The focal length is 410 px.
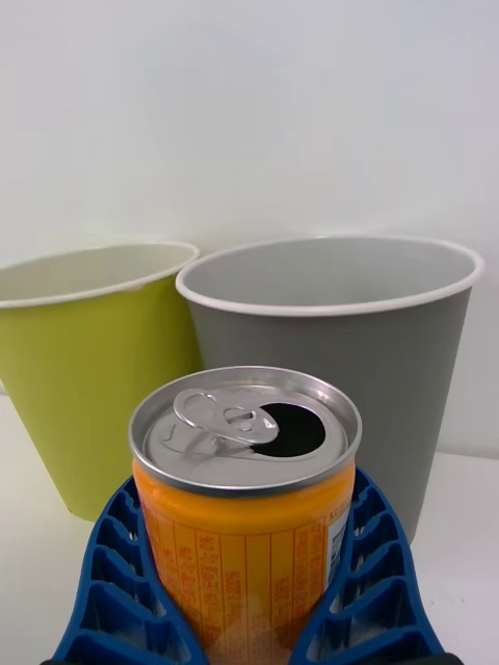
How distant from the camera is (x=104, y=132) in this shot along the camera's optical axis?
0.41 metres

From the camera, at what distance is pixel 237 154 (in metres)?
0.38

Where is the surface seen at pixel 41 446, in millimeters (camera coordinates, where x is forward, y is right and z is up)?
(355, -178, -97)

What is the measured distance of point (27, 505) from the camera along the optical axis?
412 millimetres

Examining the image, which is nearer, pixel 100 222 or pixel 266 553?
pixel 266 553

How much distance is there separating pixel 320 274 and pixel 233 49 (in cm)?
21.0

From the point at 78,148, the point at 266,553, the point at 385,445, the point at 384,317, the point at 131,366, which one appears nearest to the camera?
the point at 266,553

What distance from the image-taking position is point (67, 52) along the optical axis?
39.3 cm

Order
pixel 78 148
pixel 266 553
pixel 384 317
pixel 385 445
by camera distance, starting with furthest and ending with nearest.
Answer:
pixel 78 148 → pixel 385 445 → pixel 384 317 → pixel 266 553

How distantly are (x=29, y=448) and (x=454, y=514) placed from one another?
18.74 inches

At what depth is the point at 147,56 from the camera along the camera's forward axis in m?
0.37

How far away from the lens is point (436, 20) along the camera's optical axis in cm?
29.8

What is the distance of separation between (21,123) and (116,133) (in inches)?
4.51

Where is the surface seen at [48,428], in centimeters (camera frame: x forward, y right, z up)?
(33.4, -16.2, -7.7)

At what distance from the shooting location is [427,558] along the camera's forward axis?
320 millimetres

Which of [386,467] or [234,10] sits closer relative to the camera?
[386,467]

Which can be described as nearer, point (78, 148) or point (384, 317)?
point (384, 317)

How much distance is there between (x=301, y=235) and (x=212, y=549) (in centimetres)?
34.6

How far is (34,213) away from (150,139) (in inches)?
6.89

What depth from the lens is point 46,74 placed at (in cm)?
40.6

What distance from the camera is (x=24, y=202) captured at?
46.9 cm

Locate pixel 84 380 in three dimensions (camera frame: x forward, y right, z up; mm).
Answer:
(305, -120, -34)

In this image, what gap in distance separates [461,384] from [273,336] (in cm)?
27.9
